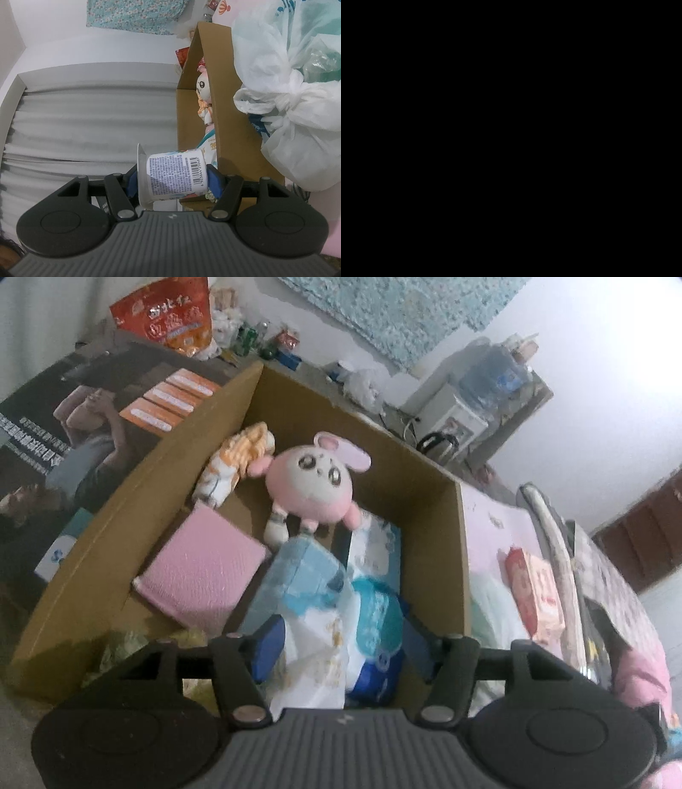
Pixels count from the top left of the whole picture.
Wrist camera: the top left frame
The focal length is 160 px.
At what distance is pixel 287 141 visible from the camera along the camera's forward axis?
14.3 centimetres

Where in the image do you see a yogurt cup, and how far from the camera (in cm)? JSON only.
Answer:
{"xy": [172, 173], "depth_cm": 11.5}

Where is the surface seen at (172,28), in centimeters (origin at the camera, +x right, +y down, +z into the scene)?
(-0.6, -121.0, 161.1)

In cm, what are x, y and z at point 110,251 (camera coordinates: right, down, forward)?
(-2.0, 3.8, 3.7)

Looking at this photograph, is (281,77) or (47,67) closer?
(281,77)

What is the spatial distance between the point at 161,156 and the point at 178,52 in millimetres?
1503

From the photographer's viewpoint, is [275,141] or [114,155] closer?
[275,141]

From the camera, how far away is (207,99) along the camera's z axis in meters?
0.441

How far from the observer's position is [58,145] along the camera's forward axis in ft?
4.268

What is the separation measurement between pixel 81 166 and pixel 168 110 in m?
1.026

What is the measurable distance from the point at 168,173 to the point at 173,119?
1494 millimetres

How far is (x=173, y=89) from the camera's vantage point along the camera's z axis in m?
1.731

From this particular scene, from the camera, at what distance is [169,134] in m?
1.547

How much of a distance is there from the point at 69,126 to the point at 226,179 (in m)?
1.696

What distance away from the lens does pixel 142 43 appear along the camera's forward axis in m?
1.576

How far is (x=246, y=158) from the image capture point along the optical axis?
0.212 m

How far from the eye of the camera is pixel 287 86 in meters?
0.122

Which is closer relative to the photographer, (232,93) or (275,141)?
(275,141)
